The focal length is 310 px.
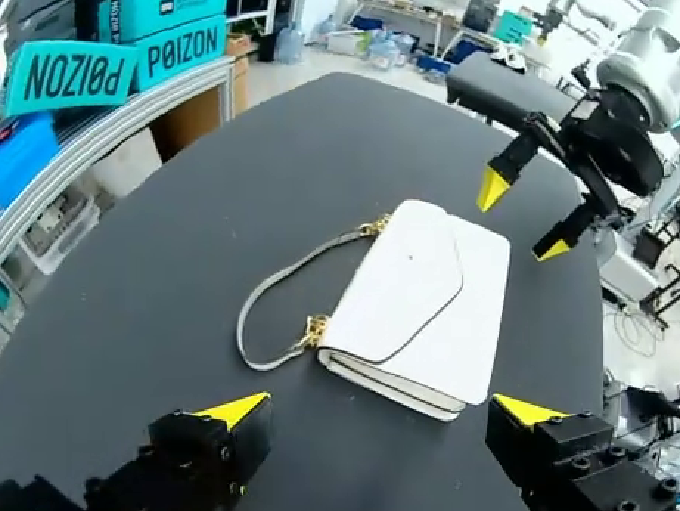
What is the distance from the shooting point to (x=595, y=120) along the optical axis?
0.584 feet

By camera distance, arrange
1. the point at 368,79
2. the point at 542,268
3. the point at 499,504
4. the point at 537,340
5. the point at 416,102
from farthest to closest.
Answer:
the point at 368,79 → the point at 416,102 → the point at 542,268 → the point at 537,340 → the point at 499,504

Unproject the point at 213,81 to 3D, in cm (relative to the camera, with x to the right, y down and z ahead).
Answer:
(-42.0, -56.3, 83.6)

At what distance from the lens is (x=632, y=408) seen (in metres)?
0.630

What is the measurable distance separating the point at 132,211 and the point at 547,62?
5.153m

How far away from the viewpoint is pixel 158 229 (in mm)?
334

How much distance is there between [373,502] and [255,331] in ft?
0.587

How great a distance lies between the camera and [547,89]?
1409mm

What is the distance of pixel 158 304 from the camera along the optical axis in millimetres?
274

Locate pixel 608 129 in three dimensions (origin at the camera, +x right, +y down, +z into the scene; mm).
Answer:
(203, -110, 162)

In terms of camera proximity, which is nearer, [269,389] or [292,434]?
[292,434]

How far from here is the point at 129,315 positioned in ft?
0.860

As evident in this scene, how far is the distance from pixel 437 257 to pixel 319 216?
15.7 cm

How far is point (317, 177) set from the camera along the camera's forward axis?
1.377ft

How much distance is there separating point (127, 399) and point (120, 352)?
48mm

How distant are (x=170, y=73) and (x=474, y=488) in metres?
1.080

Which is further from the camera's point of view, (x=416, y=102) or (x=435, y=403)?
(x=416, y=102)

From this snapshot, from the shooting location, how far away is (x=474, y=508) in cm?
18.1

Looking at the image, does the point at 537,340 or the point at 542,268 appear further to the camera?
the point at 542,268

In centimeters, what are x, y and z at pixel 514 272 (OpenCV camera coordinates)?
(22.3, 1.8, 35.8)

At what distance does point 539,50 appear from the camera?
10.297 feet

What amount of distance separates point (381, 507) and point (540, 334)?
0.261 meters

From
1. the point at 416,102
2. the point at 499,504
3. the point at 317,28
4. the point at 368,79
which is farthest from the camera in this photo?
the point at 317,28
